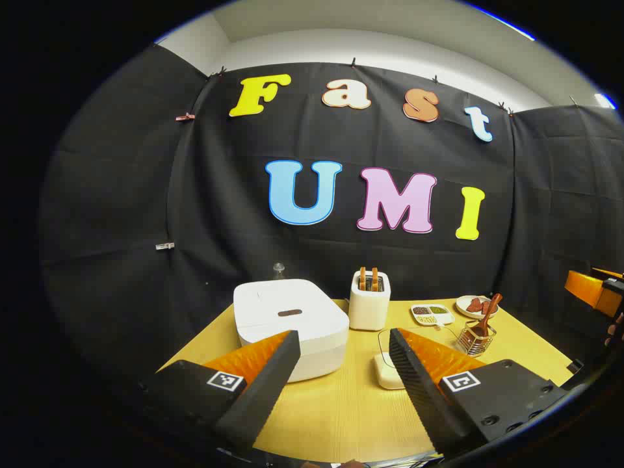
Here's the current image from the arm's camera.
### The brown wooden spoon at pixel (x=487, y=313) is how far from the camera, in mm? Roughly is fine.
389 millimetres

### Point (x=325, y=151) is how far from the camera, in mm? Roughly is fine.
843 millimetres

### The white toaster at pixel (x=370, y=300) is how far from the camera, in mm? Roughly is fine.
566 millimetres

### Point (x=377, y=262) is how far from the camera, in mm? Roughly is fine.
852 millimetres

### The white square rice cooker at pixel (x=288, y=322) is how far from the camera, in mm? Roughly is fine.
351 millimetres

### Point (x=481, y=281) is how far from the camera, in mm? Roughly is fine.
809 millimetres

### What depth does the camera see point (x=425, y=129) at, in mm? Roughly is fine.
789 millimetres

